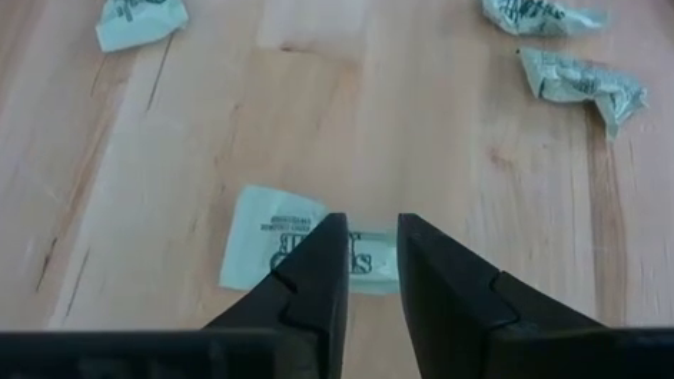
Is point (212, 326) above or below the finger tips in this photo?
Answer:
Below.
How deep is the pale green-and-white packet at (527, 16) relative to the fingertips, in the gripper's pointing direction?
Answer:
98mm.
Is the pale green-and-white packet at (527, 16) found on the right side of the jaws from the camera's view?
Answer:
Yes.
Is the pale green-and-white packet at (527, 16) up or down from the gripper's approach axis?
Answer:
Up.
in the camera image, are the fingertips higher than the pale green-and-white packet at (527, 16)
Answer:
No.
